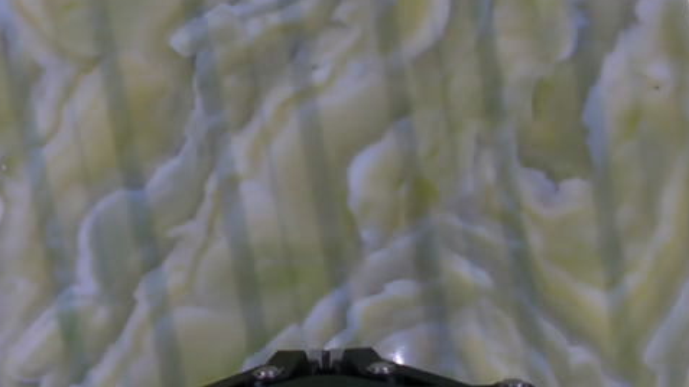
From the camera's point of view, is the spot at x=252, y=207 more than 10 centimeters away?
Yep
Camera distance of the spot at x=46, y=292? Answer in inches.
11.2 inches
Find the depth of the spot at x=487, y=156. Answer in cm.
28.4 centimeters
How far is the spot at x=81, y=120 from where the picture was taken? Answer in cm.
27.9 centimeters
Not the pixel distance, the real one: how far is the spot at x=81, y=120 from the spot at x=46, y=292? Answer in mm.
77 millimeters
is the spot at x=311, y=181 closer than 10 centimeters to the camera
Nope
